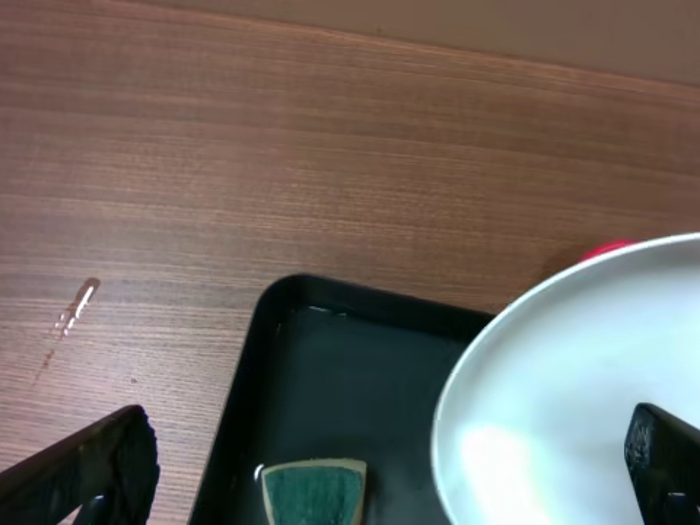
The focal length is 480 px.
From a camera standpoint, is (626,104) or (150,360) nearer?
(150,360)

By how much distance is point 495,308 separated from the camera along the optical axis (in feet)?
1.018

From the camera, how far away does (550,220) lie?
336 millimetres

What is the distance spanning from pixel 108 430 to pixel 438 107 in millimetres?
349

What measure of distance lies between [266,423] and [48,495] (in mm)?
218

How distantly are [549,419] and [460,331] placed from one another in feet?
0.372

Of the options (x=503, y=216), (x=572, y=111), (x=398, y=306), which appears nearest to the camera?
(x=398, y=306)

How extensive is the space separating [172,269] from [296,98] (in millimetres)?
164

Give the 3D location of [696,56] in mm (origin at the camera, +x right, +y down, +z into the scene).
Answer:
(284, -170, 361)

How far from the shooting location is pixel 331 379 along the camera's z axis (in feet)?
0.952

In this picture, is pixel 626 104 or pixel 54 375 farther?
pixel 626 104

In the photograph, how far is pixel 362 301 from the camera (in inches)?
11.36

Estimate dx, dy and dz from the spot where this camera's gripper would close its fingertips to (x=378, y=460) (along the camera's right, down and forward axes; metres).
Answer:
(0.009, 0.080, 0.177)

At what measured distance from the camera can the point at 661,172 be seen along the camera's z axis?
1.155ft

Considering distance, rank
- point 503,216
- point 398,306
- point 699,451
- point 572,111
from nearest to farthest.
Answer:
point 699,451, point 398,306, point 503,216, point 572,111

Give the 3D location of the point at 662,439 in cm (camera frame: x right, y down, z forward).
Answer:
(5.5, 3.1, 7.8)

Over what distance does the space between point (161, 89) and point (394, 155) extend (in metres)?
0.191

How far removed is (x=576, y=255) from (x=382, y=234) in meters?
0.139

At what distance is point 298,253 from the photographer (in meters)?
0.328

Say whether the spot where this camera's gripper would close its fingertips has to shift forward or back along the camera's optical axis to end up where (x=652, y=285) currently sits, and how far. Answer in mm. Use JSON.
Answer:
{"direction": "forward", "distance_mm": 49}

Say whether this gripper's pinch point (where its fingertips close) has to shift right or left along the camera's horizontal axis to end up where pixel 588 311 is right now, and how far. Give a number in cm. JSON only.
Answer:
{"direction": "right", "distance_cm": 7.3}

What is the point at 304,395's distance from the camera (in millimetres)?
287

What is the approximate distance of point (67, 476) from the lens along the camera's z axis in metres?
0.075

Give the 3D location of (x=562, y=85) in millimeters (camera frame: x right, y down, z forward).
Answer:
(181, -151, 387)

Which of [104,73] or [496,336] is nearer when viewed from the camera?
[496,336]

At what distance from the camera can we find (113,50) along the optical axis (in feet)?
1.312

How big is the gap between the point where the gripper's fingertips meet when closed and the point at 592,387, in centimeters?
11.2
